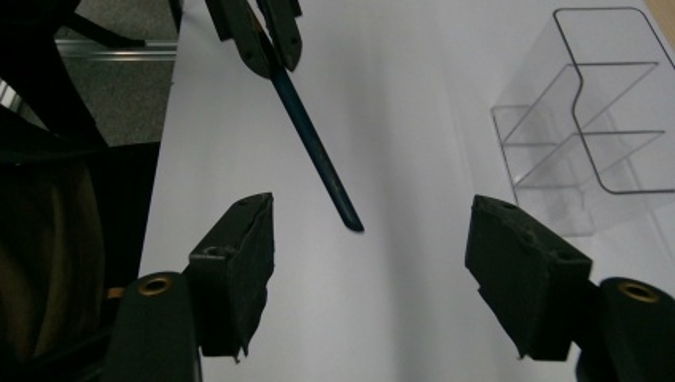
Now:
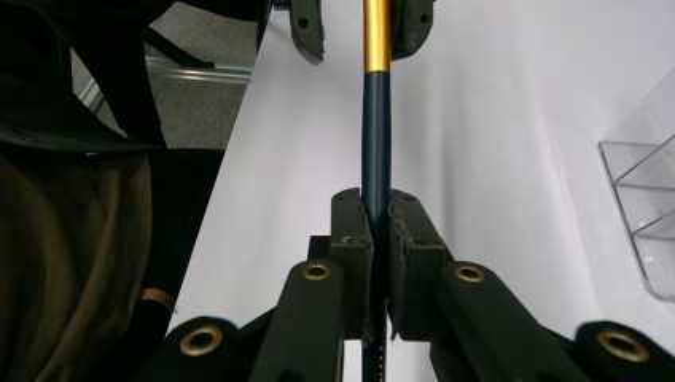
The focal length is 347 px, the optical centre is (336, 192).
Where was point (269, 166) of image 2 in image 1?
[202, 165]
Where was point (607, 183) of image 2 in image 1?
[497, 144]
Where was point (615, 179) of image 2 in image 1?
[503, 139]
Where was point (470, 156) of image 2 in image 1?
[382, 133]
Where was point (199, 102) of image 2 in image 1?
[136, 85]
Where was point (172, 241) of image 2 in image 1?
[127, 241]
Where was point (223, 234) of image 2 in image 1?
[168, 235]
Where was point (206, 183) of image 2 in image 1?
[150, 181]
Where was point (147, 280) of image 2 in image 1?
[108, 281]
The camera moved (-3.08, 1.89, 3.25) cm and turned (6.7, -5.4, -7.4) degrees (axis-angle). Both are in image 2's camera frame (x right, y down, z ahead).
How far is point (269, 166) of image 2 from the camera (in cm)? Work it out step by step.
In image 1: (202, 165)
Lens distortion: small
With the camera's turn undone = (202, 165) rotated by (-6.7, 5.4, 7.4) degrees = (241, 191)
Parallax in x = 241 - 269 = -28 px
Pixels from centre = 241 - 336 = -95 px
Depth = (focal length · move right - pixels from centre · move ahead) / parallax = (347 · (-3.08) - (-95) · 3.25) / (-28) = (-1068.76 - (-308.75)) / (-28) = -760.01 / (-28) = 27.1 cm
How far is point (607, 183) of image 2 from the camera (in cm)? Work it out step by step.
In image 1: (497, 144)
Lens distortion: small
With the camera's turn undone = (497, 144) rotated by (-6.7, 5.4, 7.4) degrees = (540, 208)
Parallax in x = 540 - 607 = -67 px
Pixels from centre = 540 - 336 = 204 px
Depth = (focal length · move right - pixels from centre · move ahead) / parallax = (347 · (-3.08) - 204 · 3.25) / (-67) = (-1068.76 - 663) / (-67) = -1731.76 / (-67) = 25.8 cm
